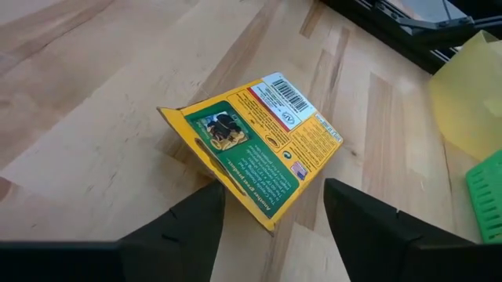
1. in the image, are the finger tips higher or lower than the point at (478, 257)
Higher.
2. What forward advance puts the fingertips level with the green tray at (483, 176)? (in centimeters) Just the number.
9.9
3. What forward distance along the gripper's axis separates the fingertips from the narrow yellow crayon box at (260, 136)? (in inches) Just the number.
1.7
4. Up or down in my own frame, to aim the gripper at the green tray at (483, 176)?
down
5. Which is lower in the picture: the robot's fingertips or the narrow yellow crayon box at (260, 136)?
The robot's fingertips.
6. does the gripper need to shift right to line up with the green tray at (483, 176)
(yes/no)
Yes.
